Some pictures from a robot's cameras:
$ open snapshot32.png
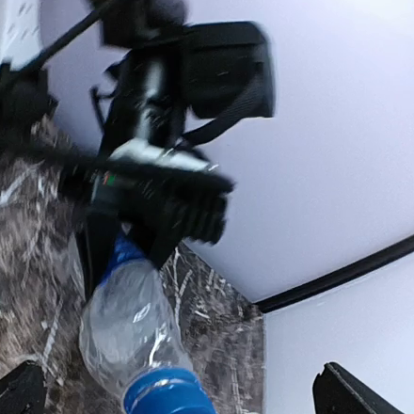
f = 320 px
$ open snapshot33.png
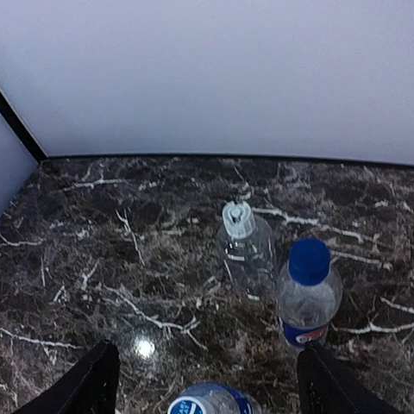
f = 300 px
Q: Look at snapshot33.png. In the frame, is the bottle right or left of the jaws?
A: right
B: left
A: A: right
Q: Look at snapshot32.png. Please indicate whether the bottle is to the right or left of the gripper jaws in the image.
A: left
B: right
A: A: left
